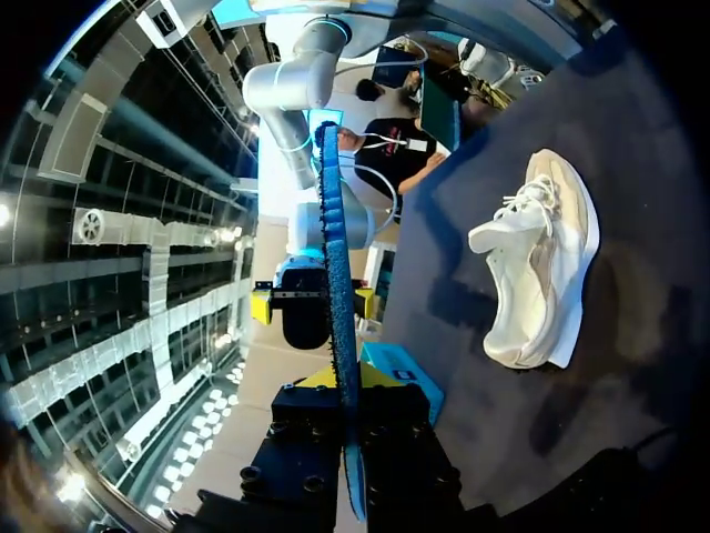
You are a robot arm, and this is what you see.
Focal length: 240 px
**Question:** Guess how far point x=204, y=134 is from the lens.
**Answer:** Around 4.11 m

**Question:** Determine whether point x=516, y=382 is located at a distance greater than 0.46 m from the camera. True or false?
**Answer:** False

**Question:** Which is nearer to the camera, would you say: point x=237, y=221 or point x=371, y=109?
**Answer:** Point x=371, y=109

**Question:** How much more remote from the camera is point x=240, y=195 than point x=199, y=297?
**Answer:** Around 1.18 m

